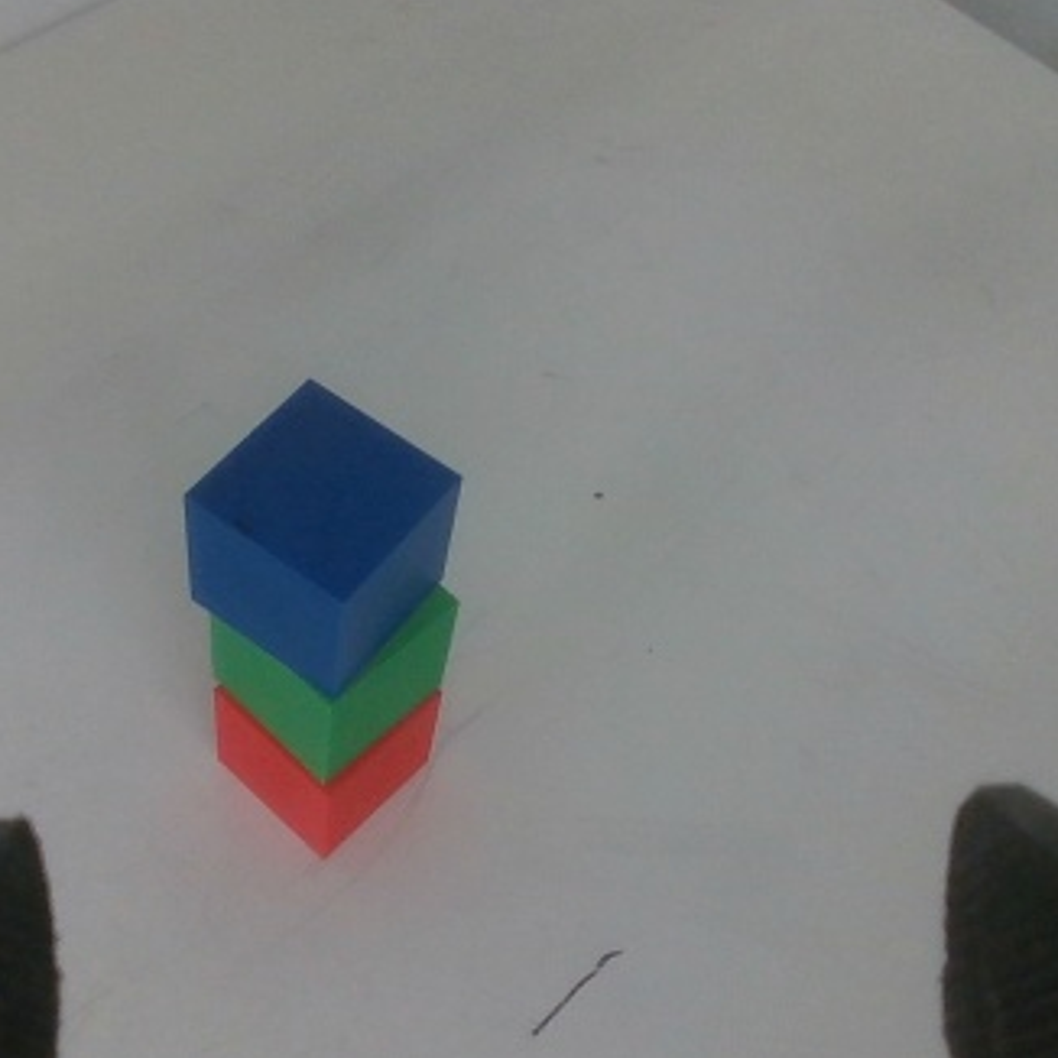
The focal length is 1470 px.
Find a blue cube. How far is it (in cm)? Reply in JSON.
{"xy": [319, 511], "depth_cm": 35.8}
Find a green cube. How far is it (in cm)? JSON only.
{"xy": [326, 725], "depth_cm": 40.3}
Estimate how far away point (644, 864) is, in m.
0.492
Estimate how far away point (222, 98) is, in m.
0.694
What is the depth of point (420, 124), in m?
0.692
